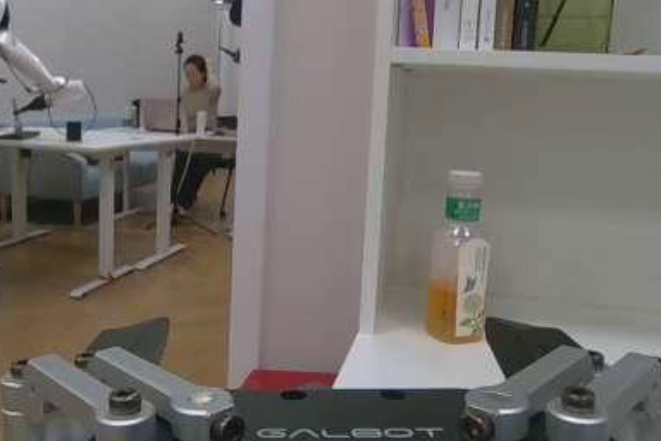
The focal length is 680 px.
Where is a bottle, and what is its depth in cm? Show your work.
Pixel: (460, 252)
Edge pixels: (453, 342), (465, 170)
Size in pixels = sqrt((465 - 453)^2 + (342 - 170)^2) = 172 px
True size ≈ 20.4 cm
Depth = focal length * true size / size in pixels = 680 * 20.4 / 172 = 80.7 cm
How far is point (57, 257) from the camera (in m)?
4.033
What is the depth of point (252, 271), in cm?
111.1
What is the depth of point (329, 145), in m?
1.071
